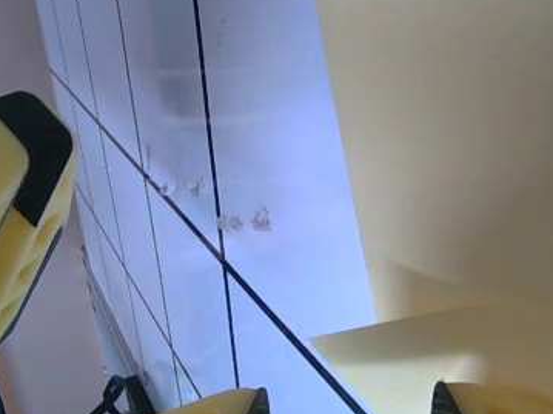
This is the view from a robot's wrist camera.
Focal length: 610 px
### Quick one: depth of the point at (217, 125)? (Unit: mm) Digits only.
183

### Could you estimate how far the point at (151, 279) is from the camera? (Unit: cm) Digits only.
33.8

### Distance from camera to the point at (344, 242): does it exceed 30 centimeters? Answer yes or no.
no

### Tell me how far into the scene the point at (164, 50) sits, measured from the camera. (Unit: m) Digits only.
0.216

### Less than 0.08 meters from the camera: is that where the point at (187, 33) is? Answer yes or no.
no

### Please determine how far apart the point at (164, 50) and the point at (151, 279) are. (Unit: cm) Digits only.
15.6

